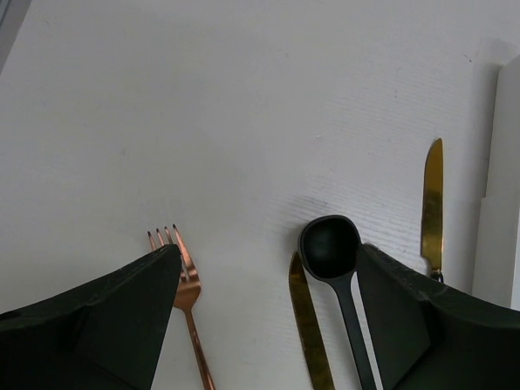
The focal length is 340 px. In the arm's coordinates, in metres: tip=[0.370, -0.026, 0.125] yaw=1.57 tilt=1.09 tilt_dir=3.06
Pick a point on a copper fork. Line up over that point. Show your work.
Copper fork: pixel (188, 292)
Where the gripper would land: (249, 264)
Gap right in the image ≈ -0.045 m
Gap up in the image ≈ -0.021 m
Image right, in the arm's axes = (cos(yaw), sin(yaw)) = (cos(1.57), sin(1.57)) = (0.001, 1.000)
Image up, in the arm's axes = (-sin(yaw), cos(yaw)) = (-1.000, 0.001)
Move = gap right * image right + gap up * image up = -0.045 * (0.001, 1.000) + (-0.021) * (-1.000, 0.001) = (0.021, -0.045) m
New position = tip + move = (0.370, -0.026) + (0.021, -0.045) = (0.391, -0.071) m
Length of the move = sqrt(0.021^2 + (-0.045)^2) = 0.050 m
Lined up to begin with (within 0.02 m)? 0.050 >= 0.02, so no
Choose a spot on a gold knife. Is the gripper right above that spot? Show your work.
Gold knife: pixel (304, 311)
Where the gripper would land: (249, 264)
Gap right in the image ≈ 0.042 m
Gap up in the image ≈ -0.036 m
Image right, in the arm's axes = (cos(yaw), sin(yaw)) = (cos(1.57), sin(1.57)) = (0.001, 1.000)
Image up, in the arm's axes = (-sin(yaw), cos(yaw)) = (-1.000, 0.001)
Move = gap right * image right + gap up * image up = 0.042 * (0.001, 1.000) + (-0.036) * (-1.000, 0.001) = (0.036, 0.042) m
New position = tip + move = (0.370, -0.026) + (0.036, 0.042) = (0.406, 0.016) m
Length of the move = sqrt(0.036^2 + 0.042^2) = 0.055 m
Lined up (within 0.02 m)? 0.055 >= 0.02, so no
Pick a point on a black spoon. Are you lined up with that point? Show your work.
Black spoon: pixel (330, 240)
Where the gripper would land: (249, 264)
Gap right in the image ≈ 0.058 m
Gap up in the image ≈ 0.016 m
Image right, in the arm's axes = (cos(yaw), sin(yaw)) = (cos(1.57), sin(1.57)) = (0.001, 1.000)
Image up, in the arm's axes = (-sin(yaw), cos(yaw)) = (-1.000, 0.001)
Move = gap right * image right + gap up * image up = 0.058 * (0.001, 1.000) + 0.016 * (-1.000, 0.001) = (-0.016, 0.058) m
New position = tip + move = (0.370, -0.026) + (-0.016, 0.058) = (0.354, 0.032) m
Length of the move = sqrt((-0.016)^2 + 0.058^2) = 0.060 m
Lined up (within 0.02 m)? 0.060 >= 0.02, so no
